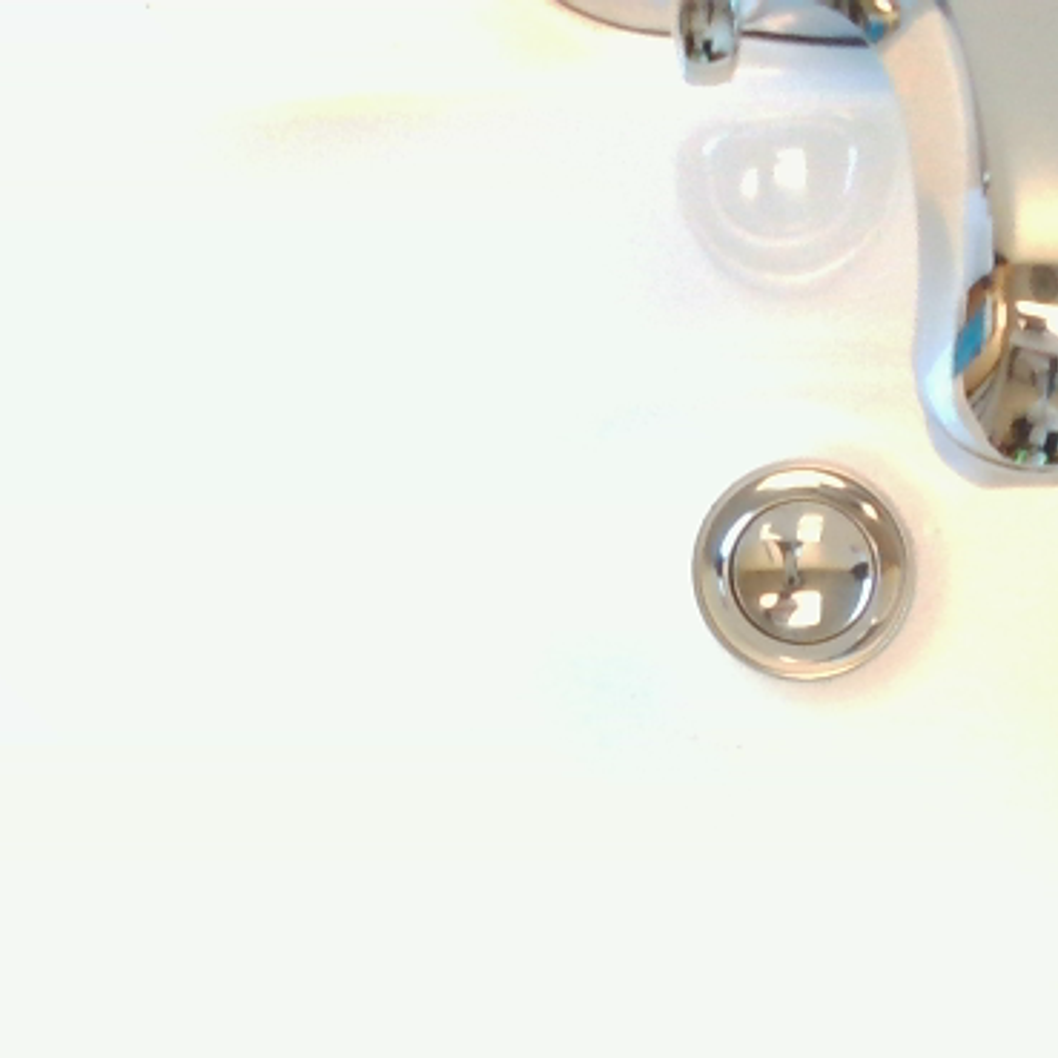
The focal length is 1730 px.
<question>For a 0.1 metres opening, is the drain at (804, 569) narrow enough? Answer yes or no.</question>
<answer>yes</answer>
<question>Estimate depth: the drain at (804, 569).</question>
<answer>39.5 centimetres</answer>
